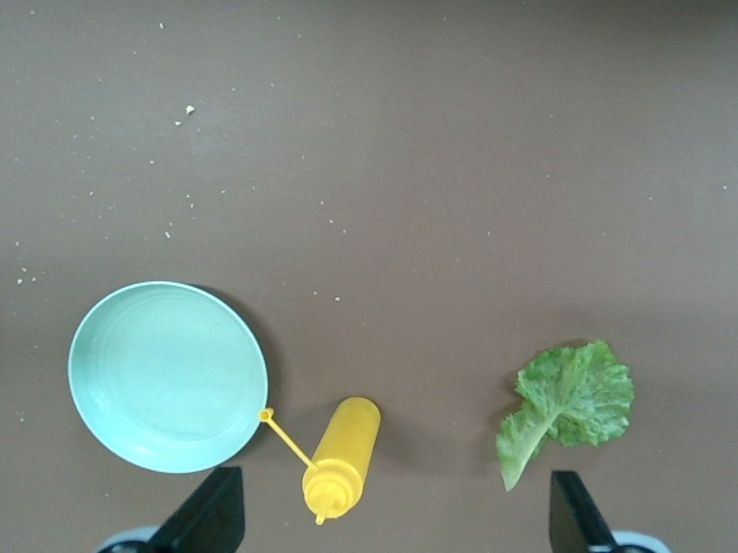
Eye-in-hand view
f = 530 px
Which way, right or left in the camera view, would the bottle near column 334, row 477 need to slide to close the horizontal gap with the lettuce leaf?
Right.
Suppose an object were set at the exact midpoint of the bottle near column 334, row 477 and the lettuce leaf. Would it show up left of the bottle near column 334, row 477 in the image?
No.
